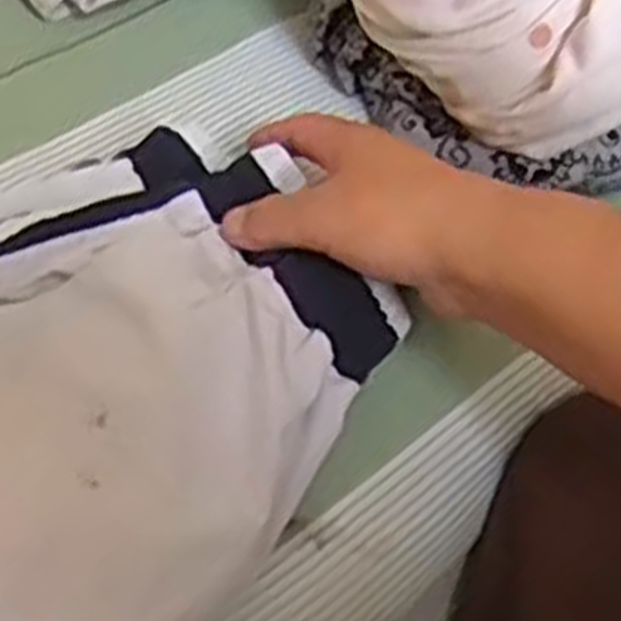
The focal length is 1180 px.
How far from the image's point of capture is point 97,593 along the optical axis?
39.8 cm

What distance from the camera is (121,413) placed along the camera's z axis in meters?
0.422

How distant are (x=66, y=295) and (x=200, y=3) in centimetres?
22.4

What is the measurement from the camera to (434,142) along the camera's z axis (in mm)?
539

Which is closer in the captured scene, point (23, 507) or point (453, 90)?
point (23, 507)

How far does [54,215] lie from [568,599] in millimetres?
250

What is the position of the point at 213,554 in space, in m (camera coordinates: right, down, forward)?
(-0.034, 0.085, 0.419)

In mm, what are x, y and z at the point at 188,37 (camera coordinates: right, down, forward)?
(-64, -143, 618)

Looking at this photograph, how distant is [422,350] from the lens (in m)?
0.491

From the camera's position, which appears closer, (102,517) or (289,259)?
(102,517)

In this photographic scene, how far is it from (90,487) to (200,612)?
0.193ft

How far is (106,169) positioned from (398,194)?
0.141 m

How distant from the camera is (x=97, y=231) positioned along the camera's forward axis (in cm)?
48.1

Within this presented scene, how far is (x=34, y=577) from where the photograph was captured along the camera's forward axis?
0.392 meters

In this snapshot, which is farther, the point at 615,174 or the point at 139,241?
the point at 615,174

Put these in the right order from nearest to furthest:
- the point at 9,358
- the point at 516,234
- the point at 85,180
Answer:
the point at 516,234 < the point at 9,358 < the point at 85,180

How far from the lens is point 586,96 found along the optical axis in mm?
475

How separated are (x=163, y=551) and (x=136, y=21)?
1.006ft

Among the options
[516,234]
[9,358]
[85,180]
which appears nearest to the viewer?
[516,234]

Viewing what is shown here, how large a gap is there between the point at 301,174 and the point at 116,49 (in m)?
0.172

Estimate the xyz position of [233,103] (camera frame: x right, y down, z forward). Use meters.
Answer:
(-0.037, -0.099, 0.561)

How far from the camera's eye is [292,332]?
44.7 centimetres

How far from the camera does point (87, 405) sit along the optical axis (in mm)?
423
